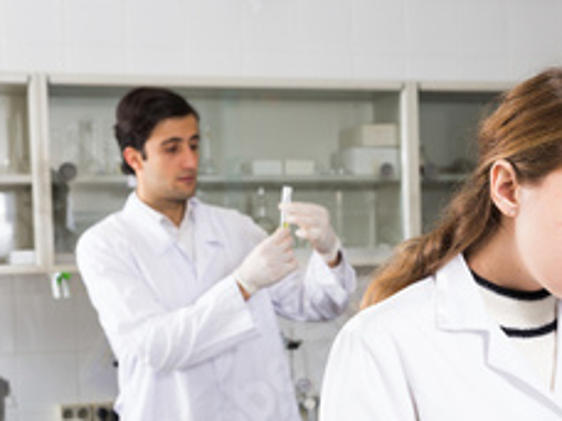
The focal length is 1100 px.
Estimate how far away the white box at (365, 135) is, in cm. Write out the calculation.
Edges: (339, 135), (398, 135)
Actual size ≈ 21.5 cm
Size in the image = 398 - 339 = 59 px
Depth = focal length · actual size / size in the image = 1100 · 21.5 / 59 = 400.8 cm
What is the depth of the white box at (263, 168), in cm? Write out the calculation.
Edges: (247, 167), (283, 168)
Actual size ≈ 12.6 cm
Size in the image = √((283 - 247)² + (168 - 167)²) = 36 px
Depth = focal length · actual size / size in the image = 1100 · 12.6 / 36 = 385.0 cm
